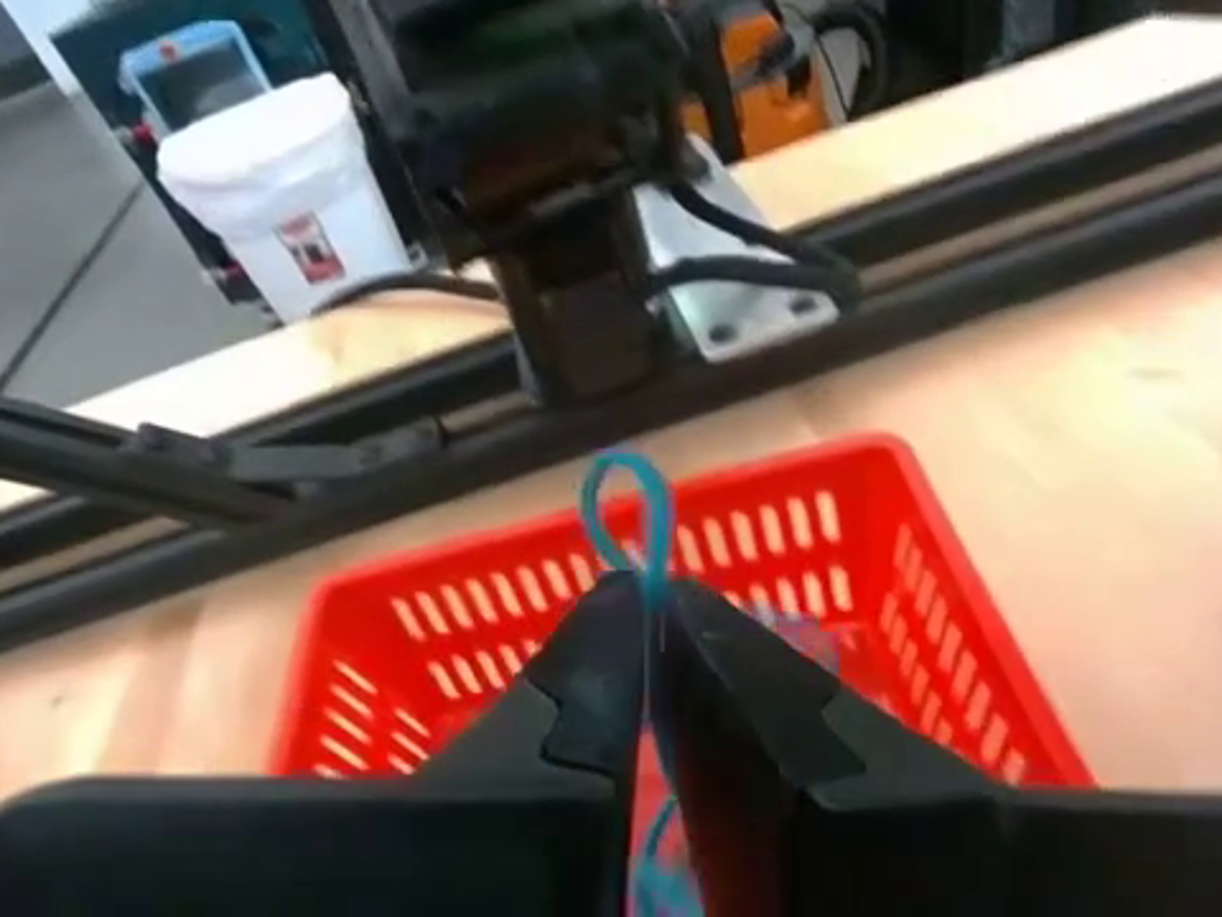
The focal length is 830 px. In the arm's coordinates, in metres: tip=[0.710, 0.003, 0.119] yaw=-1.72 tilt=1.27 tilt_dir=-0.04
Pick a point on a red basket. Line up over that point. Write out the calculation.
Red basket: at (523, 574)
Spot straight below the gripper: below the image
Offset right in the image ≈ -0.050 m
Offset up in the image ≈ 0.078 m
Image right, in the arm's axes = (cos(yaw), sin(yaw)) = (cos(-1.72), sin(-1.72)) = (-0.149, -0.989)
Image up, in the arm's axes = (-sin(yaw), cos(yaw)) = (0.989, -0.149)
Move = offset right * image right + offset up * image up = -0.050 * (-0.149, -0.989) + 0.078 * (0.989, -0.149) = (0.085, 0.038) m
Target = tip + move = (0.710, 0.003) + (0.085, 0.038) = (0.795, 0.041) m
Distance to move = sqrt(0.085^2 + 0.038^2) = 0.093 m
Lined up to begin with (within 0.02 m)? 0.093 >= 0.02, so no
